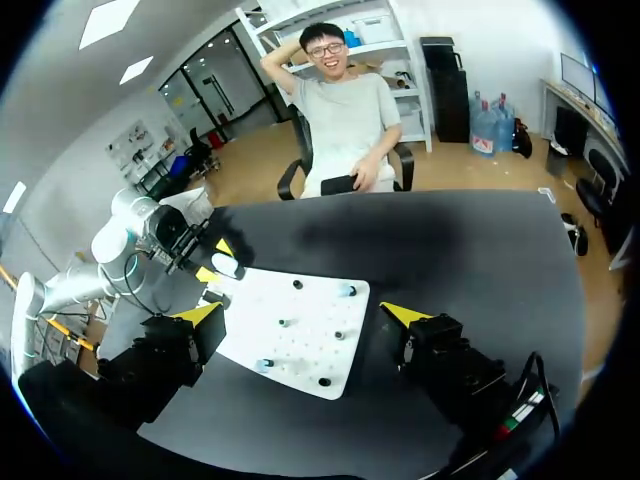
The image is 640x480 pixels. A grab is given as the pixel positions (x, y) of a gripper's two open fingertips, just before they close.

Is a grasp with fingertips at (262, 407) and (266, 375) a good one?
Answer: No

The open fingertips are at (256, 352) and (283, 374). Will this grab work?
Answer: No

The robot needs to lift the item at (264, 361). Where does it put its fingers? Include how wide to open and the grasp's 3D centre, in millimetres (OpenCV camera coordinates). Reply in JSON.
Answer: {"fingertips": [[266, 377], [271, 349]], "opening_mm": 41, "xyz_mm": [-52, 171, 237]}

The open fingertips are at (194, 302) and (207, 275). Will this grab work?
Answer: No

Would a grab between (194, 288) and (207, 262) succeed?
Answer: Yes

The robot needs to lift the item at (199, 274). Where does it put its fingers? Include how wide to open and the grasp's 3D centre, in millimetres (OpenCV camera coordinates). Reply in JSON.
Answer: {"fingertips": [[199, 287], [210, 266]], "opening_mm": 46, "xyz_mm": [-191, 80, 353]}

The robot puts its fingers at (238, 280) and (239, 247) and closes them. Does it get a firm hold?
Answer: No

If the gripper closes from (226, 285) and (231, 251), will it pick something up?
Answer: Yes

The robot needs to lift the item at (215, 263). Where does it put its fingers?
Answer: [[218, 272], [240, 260]]

